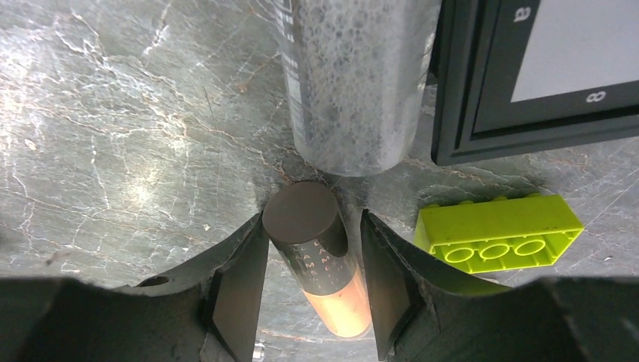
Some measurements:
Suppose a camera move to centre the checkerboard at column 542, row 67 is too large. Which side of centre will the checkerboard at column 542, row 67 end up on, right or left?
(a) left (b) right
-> (a)
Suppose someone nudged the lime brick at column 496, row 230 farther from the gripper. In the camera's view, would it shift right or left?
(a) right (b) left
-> (a)
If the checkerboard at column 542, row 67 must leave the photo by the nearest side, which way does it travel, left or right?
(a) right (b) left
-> (a)
